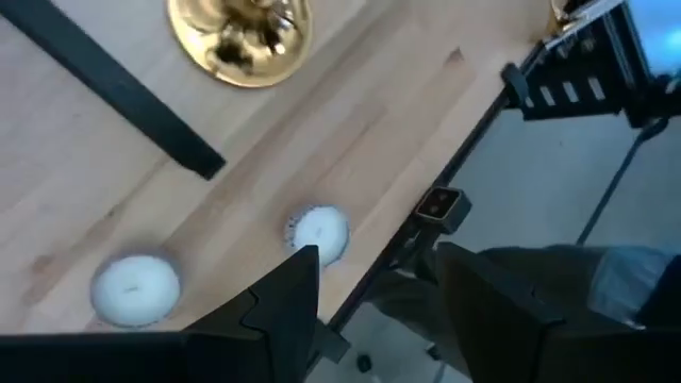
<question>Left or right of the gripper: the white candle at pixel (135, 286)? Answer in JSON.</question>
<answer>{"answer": "left"}</answer>
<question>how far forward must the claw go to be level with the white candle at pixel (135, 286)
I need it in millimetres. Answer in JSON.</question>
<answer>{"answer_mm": 120}</answer>
